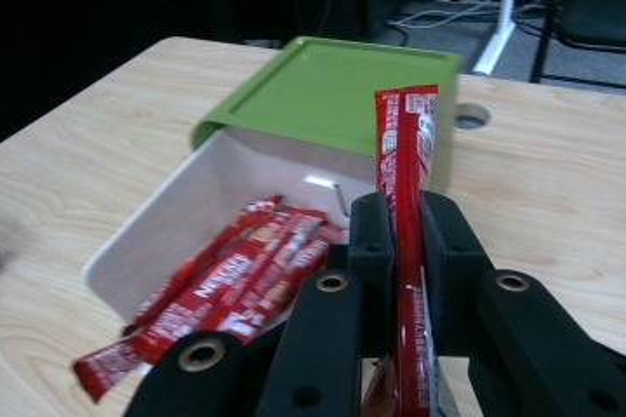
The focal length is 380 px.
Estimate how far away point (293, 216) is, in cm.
27.9
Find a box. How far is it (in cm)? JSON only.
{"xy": [286, 139], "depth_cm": 24.1}
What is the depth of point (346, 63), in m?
0.278
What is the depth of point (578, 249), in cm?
29.7
